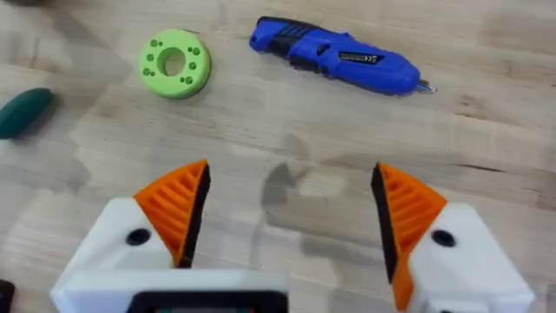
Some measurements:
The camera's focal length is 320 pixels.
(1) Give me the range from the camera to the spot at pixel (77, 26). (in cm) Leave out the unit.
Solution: 44.0
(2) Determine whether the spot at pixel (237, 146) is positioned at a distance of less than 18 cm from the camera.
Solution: No
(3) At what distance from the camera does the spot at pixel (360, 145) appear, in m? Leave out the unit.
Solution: 0.395
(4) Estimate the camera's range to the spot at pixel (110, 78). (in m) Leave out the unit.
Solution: 0.431
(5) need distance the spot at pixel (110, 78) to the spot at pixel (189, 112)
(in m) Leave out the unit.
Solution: 0.122
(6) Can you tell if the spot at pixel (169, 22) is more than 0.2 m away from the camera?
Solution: Yes
